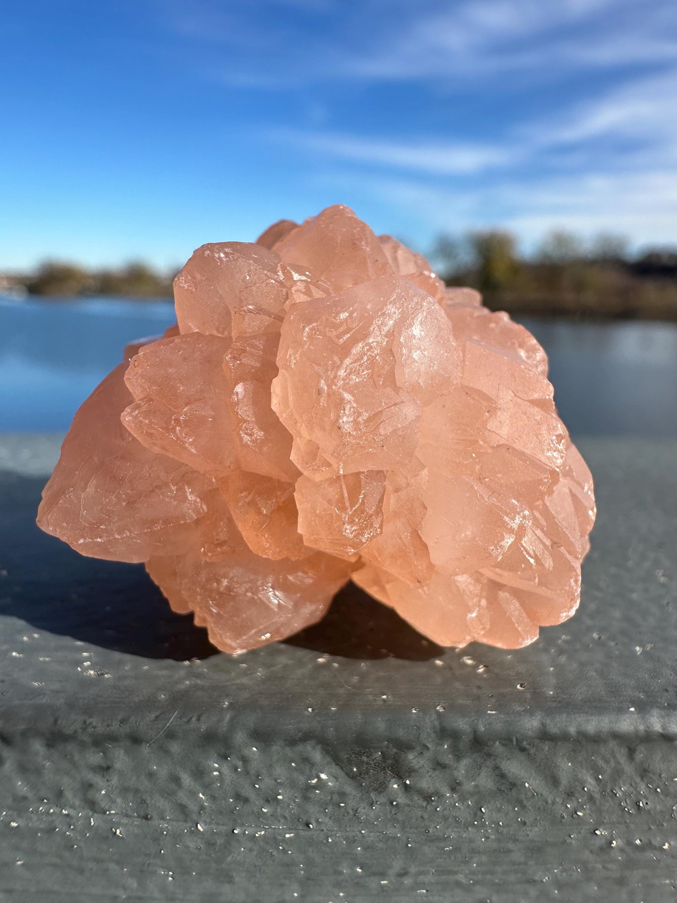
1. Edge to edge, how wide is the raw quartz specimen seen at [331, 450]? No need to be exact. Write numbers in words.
seven centimetres
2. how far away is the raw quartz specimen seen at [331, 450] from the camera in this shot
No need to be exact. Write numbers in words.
thirteen centimetres
